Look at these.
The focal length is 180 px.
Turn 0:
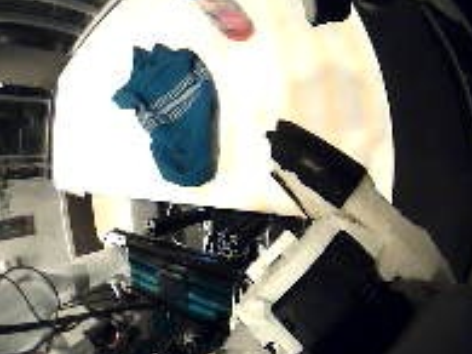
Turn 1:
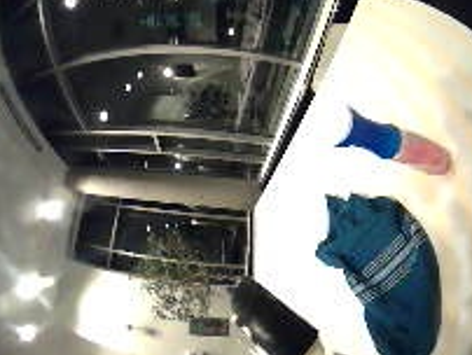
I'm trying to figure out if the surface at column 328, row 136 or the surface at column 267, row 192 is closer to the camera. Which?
Going with the surface at column 328, row 136.
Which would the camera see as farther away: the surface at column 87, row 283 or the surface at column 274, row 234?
The surface at column 87, row 283 is the farther one.
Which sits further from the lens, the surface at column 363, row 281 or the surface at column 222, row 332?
I'd go with the surface at column 222, row 332.
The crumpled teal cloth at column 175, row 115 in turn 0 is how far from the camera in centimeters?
It's about 40.6 cm away.
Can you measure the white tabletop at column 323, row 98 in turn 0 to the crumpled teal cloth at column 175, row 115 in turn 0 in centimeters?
I get 30.5 cm.
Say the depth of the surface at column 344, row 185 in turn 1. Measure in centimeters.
That's 49.6 cm.
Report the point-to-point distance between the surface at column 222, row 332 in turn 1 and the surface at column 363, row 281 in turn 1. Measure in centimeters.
They're about 338.9 cm apart.
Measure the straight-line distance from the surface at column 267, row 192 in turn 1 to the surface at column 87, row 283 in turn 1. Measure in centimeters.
Somewhere around 397.3 cm.
